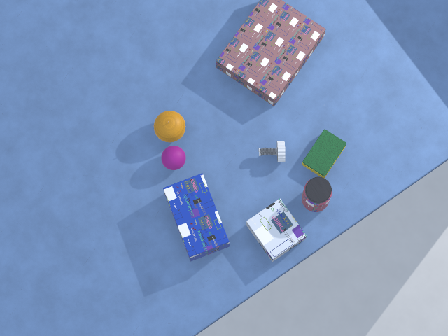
Pixel (380,94) is at a depth of 287 cm.
In this image, pixel (340,241) is behind the box @ (276,229) by roughly 68 cm.
Relative to the camera, the sponge @ (324,153) sits at a depth of 281 cm.
